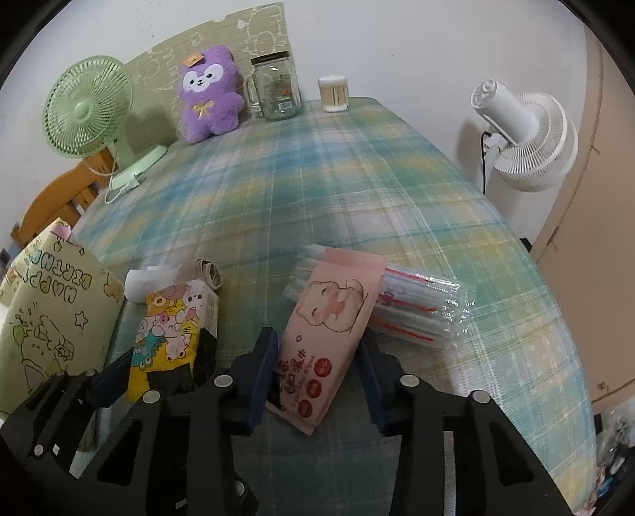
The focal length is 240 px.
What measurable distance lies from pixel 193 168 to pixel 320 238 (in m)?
0.28

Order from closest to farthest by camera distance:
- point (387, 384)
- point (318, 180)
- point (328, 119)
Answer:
point (387, 384)
point (318, 180)
point (328, 119)

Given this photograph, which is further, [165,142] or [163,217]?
[165,142]

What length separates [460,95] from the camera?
1.421 feet

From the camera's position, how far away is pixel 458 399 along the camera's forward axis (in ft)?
0.21

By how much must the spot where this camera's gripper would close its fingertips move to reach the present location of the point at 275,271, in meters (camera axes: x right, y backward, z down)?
(-0.028, -0.036, -0.038)

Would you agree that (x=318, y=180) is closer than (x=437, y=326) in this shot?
No

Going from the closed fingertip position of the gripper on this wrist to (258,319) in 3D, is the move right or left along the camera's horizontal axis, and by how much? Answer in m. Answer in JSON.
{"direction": "left", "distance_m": 0.036}

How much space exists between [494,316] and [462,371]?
0.140 ft

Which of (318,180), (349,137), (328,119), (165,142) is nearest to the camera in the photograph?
(318,180)

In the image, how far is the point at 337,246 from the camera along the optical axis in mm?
171

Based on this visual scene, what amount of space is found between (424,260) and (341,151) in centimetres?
18.4

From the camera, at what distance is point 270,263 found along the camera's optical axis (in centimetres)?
17.1

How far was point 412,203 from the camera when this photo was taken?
189 mm

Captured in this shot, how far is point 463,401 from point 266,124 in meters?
0.49

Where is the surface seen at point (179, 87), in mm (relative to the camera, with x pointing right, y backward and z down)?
(-288, -342, -395)

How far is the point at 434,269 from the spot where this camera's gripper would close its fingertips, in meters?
0.09

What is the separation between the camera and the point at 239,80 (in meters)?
0.39

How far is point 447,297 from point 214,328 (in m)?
0.13

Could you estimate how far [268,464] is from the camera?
92mm

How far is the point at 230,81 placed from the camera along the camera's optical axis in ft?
1.17

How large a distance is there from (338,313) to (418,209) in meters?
0.13

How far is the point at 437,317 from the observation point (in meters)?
0.11

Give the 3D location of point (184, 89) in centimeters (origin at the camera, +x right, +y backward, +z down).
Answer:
(-27.0, -34.1, -37.9)

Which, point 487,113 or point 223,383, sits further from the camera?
point 487,113

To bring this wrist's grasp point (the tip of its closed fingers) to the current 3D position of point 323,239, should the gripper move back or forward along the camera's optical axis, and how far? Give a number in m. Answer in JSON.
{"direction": "forward", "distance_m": 0.048}

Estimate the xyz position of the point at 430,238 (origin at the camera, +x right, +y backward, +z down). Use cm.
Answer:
(8.3, -16.3, -2.5)
